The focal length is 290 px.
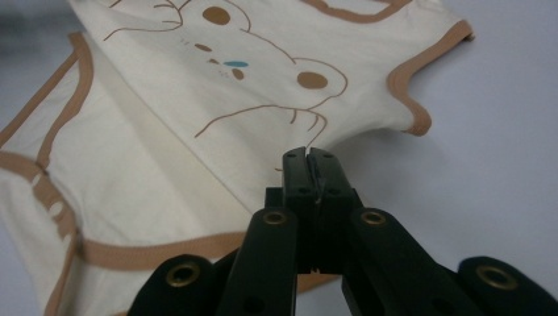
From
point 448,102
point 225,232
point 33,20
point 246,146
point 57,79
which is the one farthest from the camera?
point 33,20

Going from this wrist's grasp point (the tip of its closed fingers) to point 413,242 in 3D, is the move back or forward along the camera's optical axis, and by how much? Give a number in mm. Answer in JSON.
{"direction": "back", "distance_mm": 50}

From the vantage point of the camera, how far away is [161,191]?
0.17 meters

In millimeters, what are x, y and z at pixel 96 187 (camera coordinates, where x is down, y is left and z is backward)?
(19, 114, -178)

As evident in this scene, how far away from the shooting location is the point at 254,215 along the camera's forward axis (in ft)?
0.24

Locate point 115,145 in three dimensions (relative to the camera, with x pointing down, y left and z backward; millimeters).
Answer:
(-8, 112, -194)

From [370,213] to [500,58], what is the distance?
0.643ft

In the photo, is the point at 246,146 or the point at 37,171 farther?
the point at 37,171

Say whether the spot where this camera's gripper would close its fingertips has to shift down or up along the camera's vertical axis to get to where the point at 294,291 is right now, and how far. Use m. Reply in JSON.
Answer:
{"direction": "down", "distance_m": 0.019}

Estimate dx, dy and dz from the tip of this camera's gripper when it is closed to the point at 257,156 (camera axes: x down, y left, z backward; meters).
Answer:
(-0.007, 0.018, -0.016)

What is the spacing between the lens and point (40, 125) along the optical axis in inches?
8.46

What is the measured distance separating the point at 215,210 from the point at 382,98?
0.398ft

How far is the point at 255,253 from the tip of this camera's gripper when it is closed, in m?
0.06

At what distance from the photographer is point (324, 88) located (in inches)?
7.62

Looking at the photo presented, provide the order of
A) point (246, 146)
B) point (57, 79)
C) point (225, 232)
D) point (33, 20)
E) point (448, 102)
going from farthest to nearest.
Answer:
point (33, 20) > point (57, 79) > point (448, 102) > point (225, 232) > point (246, 146)

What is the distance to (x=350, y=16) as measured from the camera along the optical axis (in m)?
0.23

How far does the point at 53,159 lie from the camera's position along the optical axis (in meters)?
0.19

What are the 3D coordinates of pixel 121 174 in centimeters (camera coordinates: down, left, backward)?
(1.1, 10.0, -18.2)

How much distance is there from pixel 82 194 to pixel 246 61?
14.1 centimetres

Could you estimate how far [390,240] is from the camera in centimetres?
6.4

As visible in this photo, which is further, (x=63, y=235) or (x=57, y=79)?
(x=57, y=79)

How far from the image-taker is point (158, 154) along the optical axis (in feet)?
0.61

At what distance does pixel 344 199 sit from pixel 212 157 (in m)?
0.07

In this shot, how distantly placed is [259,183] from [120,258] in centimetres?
9.7

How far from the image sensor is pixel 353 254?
6.9 cm

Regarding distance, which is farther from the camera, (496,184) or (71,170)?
(71,170)

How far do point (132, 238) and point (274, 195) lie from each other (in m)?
0.11
